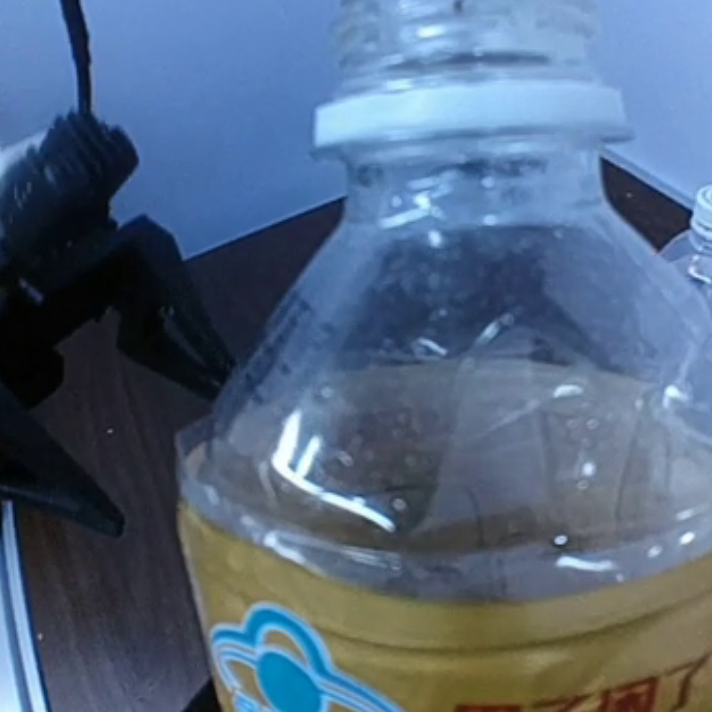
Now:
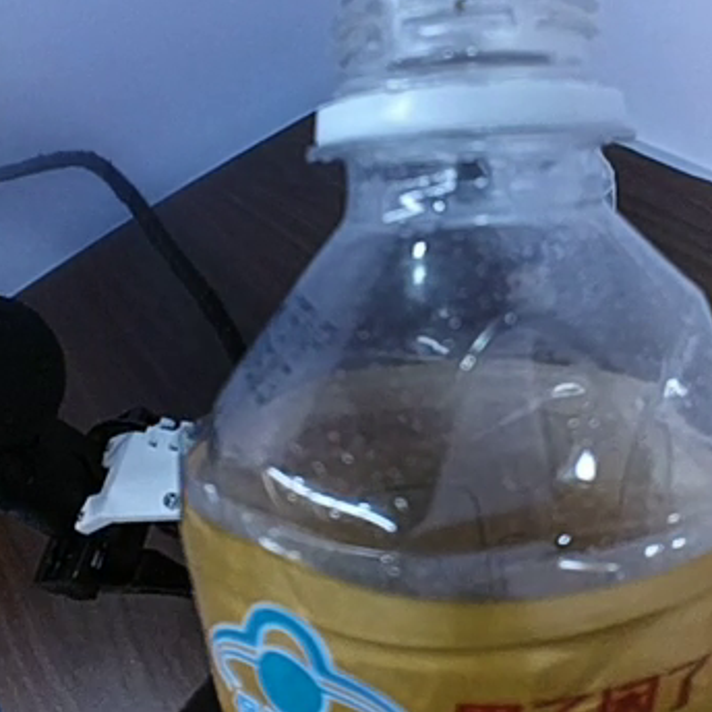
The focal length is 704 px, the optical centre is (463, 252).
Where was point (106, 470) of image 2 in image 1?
hidden
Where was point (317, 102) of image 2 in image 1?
hidden
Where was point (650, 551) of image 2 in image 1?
on the gripper
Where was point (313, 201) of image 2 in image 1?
hidden
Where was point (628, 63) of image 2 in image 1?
out of view
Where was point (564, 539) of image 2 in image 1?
on the gripper
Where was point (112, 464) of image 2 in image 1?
hidden
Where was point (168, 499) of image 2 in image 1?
hidden
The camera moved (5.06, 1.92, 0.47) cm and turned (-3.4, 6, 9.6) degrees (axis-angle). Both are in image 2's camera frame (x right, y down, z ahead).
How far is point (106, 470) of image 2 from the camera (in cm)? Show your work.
Match in image 1: hidden, so can't triangulate
Depth ≈ 29.0 cm
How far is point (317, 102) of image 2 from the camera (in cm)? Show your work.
Match in image 1: hidden, so can't triangulate
Depth ≈ 88.4 cm
